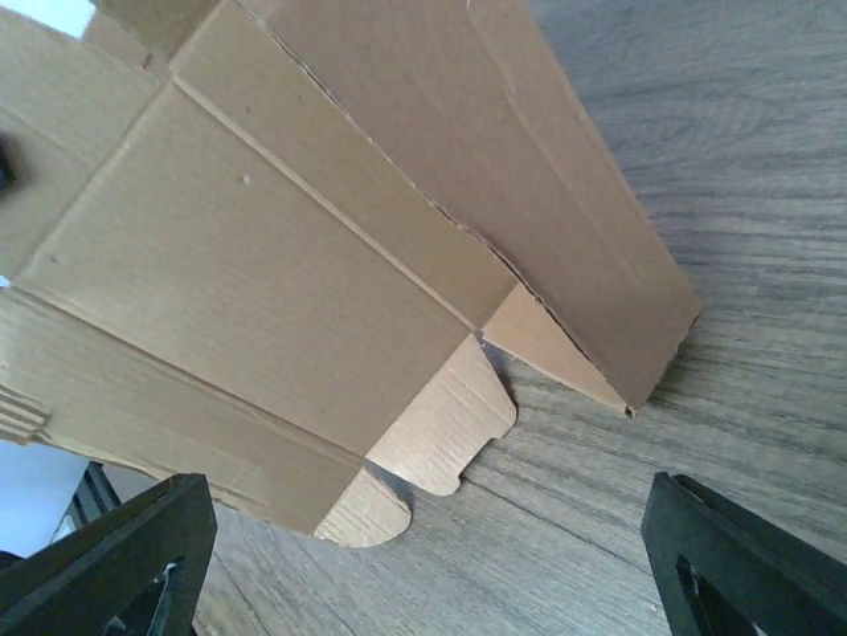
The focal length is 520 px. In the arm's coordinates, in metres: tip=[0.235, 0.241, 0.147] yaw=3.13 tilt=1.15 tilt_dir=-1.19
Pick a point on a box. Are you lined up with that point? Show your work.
Box: pixel (274, 208)
Where the gripper would land if it went straight down: (683, 570)
Gap right in the image ≈ -0.065 m
Gap up in the image ≈ 0.110 m
Image right, in the arm's axes = (cos(yaw), sin(yaw)) = (cos(3.13), sin(3.13)) = (-1.000, 0.012)
Image up, in the arm's axes = (-sin(yaw), cos(yaw)) = (-0.012, -1.000)
Move = gap right × image right + gap up × image up = -0.065 × (-1.000, 0.012) + 0.110 × (-0.012, -1.000) = (0.064, -0.111) m
Target = tip + move = (0.235, 0.241) + (0.064, -0.111) = (0.299, 0.130) m
Length of the move = √(0.064² + (-0.111)²) = 0.128 m
Lined up (within 0.02 m)? 0.128 ≥ 0.02, so no
